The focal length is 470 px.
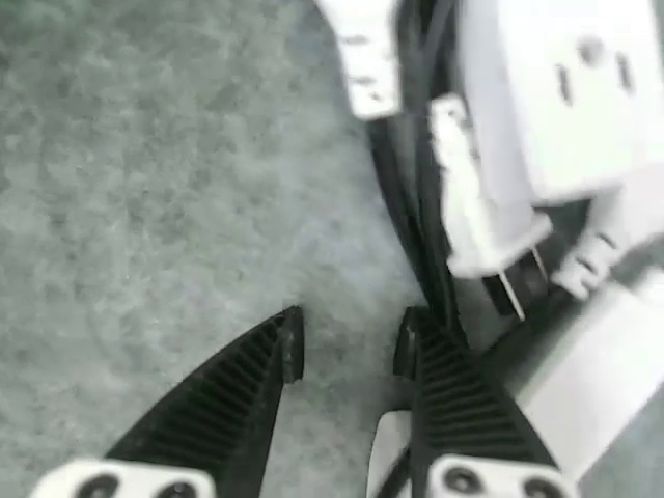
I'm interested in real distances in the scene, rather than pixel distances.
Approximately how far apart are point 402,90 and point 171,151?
5.3 cm

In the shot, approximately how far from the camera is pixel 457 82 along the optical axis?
103 mm

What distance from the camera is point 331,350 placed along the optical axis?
0.418 feet

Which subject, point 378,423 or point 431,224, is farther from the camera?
point 378,423

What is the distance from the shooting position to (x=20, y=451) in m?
0.125

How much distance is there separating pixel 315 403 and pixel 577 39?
0.107 m

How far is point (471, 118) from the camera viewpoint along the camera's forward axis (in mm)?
102

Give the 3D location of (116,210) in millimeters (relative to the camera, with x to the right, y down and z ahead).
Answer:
(-52, -9, 108)

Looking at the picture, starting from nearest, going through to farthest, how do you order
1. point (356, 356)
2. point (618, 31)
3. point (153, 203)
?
point (618, 31) → point (153, 203) → point (356, 356)

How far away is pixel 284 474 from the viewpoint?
0.455 ft

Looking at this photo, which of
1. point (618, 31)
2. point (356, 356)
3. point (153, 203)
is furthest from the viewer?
point (356, 356)

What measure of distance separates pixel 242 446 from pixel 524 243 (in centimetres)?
7.5

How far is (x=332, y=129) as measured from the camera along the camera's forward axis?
10.8 cm

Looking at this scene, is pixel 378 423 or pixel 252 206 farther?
pixel 378 423

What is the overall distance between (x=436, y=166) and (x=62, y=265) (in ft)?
0.295

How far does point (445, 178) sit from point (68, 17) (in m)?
0.085

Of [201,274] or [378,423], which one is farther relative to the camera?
[378,423]

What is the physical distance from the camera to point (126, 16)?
3.76 inches

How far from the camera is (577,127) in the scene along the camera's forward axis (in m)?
0.087

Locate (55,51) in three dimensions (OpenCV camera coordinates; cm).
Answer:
(-5.9, -4.1, 9.6)

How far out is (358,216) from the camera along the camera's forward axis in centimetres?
11.6

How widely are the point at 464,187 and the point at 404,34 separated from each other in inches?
1.39

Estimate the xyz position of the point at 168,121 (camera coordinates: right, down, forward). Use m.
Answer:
(-0.038, -0.028, 0.103)
